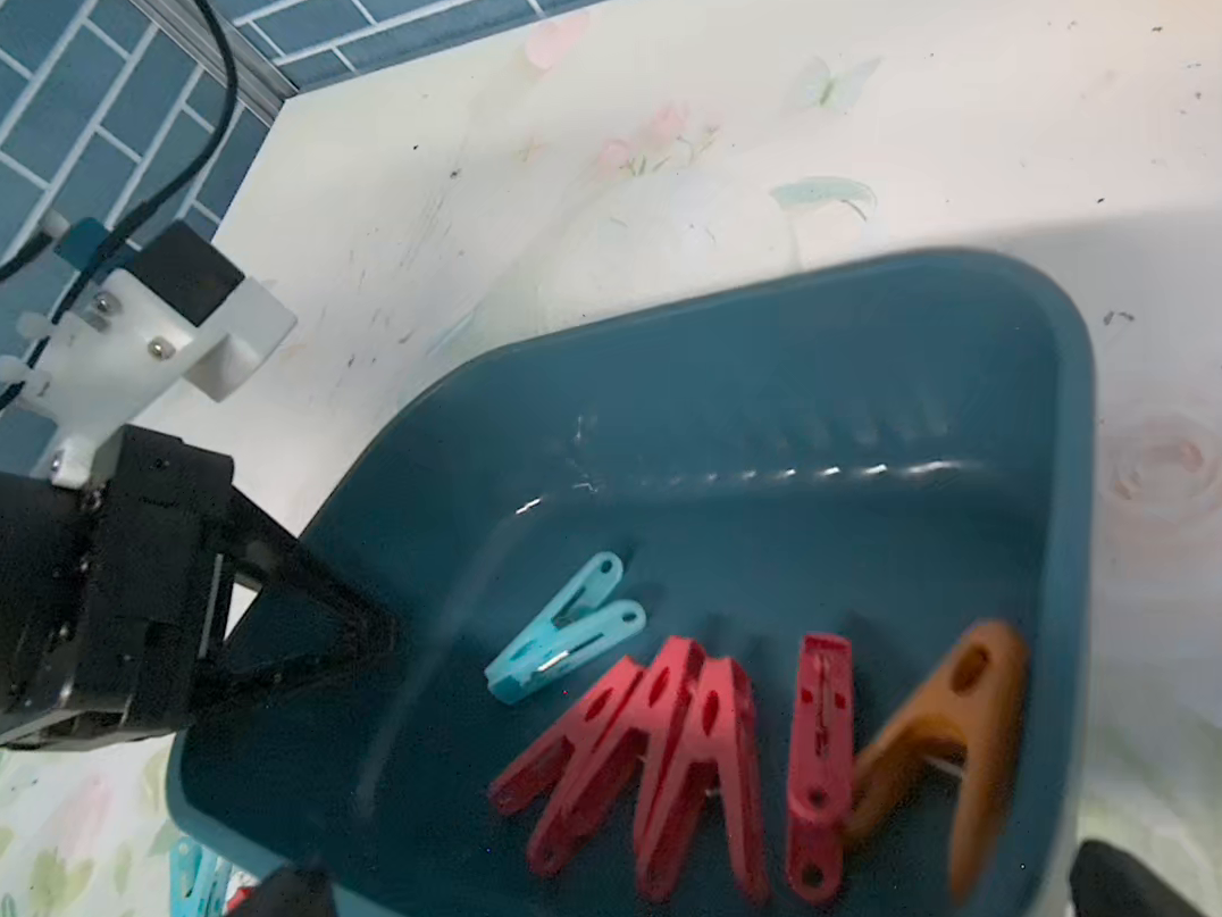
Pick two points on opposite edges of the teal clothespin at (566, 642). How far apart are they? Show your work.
True size ≈ 4.8 cm
Opposite edges: (506, 703), (612, 597)
Size in the image = √((612 - 506)² + (703 - 597)²) = 150 px
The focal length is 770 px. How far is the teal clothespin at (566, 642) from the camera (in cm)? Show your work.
Depth = focal length × true size / size in the image = 770 × 4.8 / 150 = 24.6 cm
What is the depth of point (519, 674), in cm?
25.7
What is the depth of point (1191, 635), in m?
0.223
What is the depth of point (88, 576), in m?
0.190
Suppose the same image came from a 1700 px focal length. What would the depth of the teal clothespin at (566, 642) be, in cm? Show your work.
Depth = focal length × true size / size in the image = 1700 × 4.8 / 150 = 54.4 cm
